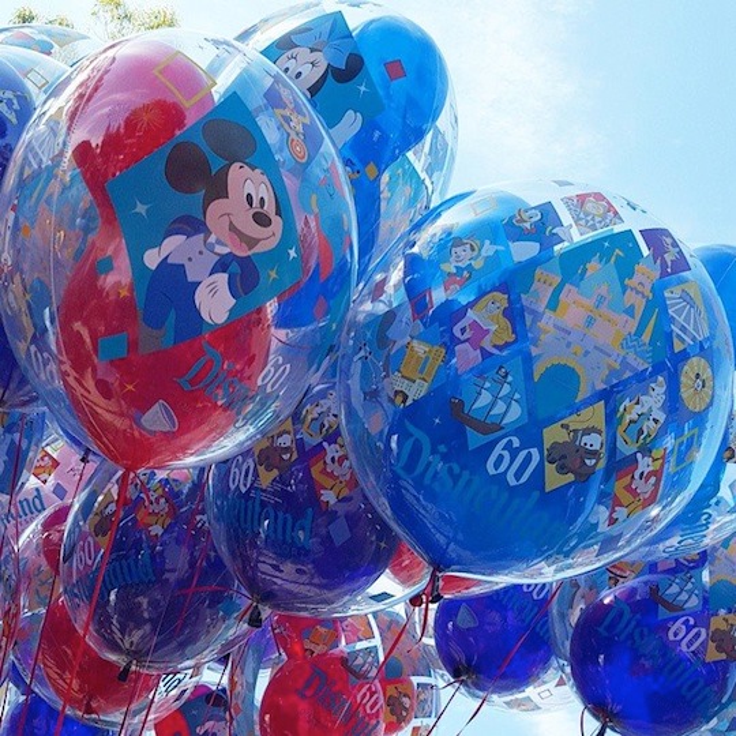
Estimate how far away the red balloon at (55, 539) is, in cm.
368.9
